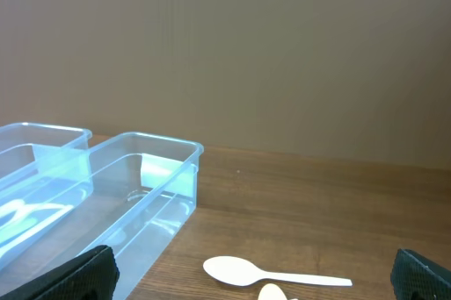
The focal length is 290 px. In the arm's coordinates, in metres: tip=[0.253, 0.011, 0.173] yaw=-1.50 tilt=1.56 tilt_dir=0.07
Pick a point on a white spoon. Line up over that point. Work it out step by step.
White spoon: at (232, 270)
Spot straight below the gripper: below the image
Offset right in the image ~ -0.012 m
Offset up in the image ~ 0.157 m
Image right, in the arm's axes = (cos(yaw), sin(yaw)) = (cos(-1.50), sin(-1.50)) = (0.071, -0.997)
Image up, in the arm's axes = (-sin(yaw), cos(yaw)) = (0.997, 0.071)
Move = offset right * image right + offset up * image up = -0.012 * (0.071, -0.997) + 0.157 * (0.997, 0.071) = (0.156, 0.023) m
Target = tip + move = (0.253, 0.011) + (0.156, 0.023) = (0.409, 0.034) m
Distance to move = sqrt(0.156**2 + 0.023**2) = 0.158 m
Lined up to begin with (within 0.02 m)? 0.158 >= 0.02, so no
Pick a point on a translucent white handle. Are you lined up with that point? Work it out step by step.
Translucent white handle: at (316, 280)
Spot straight below the gripper: below the image
Offset right in the image ~ 0.083 m
Offset up in the image ~ 0.162 m
Image right, in the arm's axes = (cos(yaw), sin(yaw)) = (cos(-1.50), sin(-1.50)) = (0.071, -0.997)
Image up, in the arm's axes = (-sin(yaw), cos(yaw)) = (0.997, 0.071)
Move = offset right * image right + offset up * image up = 0.083 * (0.071, -0.997) + 0.162 * (0.997, 0.071) = (0.167, -0.071) m
Target = tip + move = (0.253, 0.011) + (0.167, -0.071) = (0.420, -0.060) m
Distance to move = sqrt(0.167**2 + (-0.071)**2) = 0.181 m
Lined up (within 0.02 m)? 0.181 >= 0.02, so no
